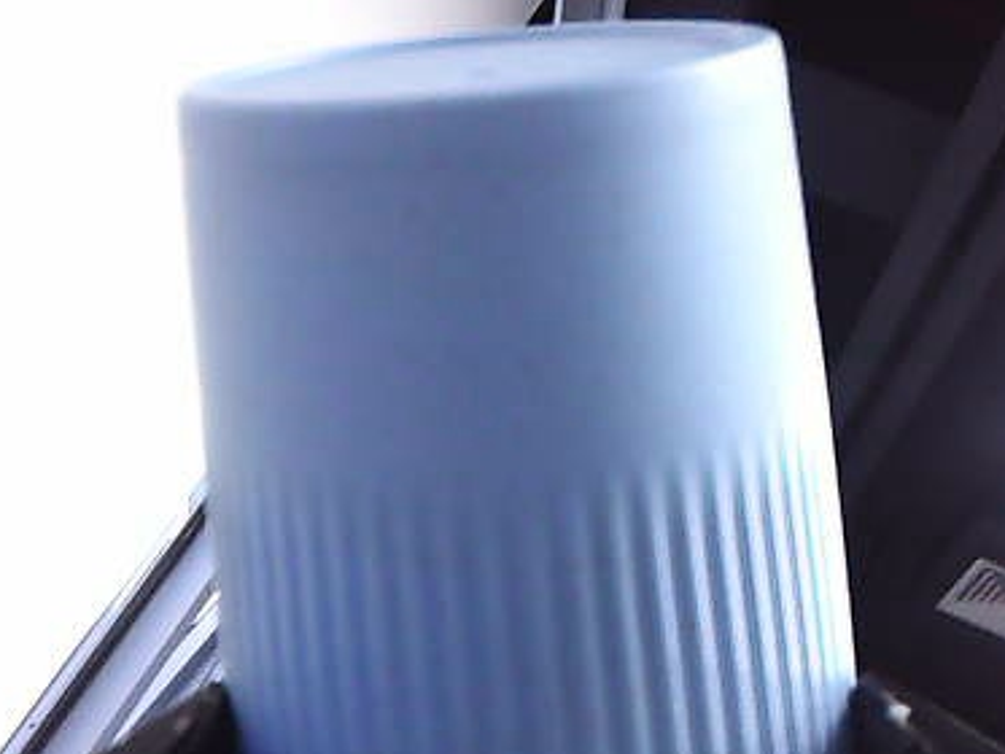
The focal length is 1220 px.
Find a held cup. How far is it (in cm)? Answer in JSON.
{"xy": [510, 445], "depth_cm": 9.9}
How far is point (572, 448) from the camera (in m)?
0.099
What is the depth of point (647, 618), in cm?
10.4
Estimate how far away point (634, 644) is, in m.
0.104
